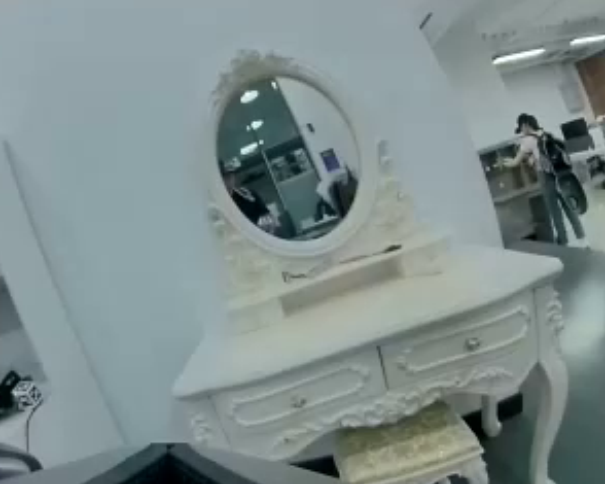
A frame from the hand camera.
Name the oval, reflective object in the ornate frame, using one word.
Mirror
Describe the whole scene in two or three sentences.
An ornate, cream-white piece of furniture with carved details stands against a pale wall, with a patterned seat tucked beneath it. To the right, the room opens into a brightly lit area with equipment and someone standing with their back mostly turned. The view is tilted, and part of a dark object shows at the bottom edge.
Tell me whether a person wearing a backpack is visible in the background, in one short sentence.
Yes, a person with a backpack is standing on the right side of the background.
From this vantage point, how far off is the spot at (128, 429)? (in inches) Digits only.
39.6
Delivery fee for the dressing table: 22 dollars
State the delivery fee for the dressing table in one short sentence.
The delivery fee is 22 dollars.
